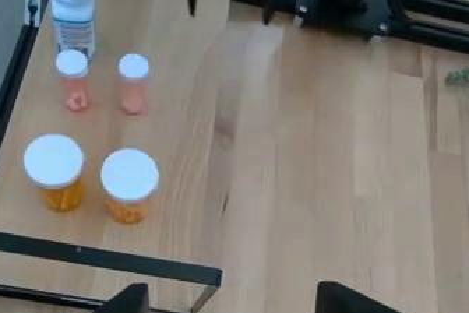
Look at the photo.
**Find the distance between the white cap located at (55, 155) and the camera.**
roughly 14 in

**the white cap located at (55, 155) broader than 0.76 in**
yes

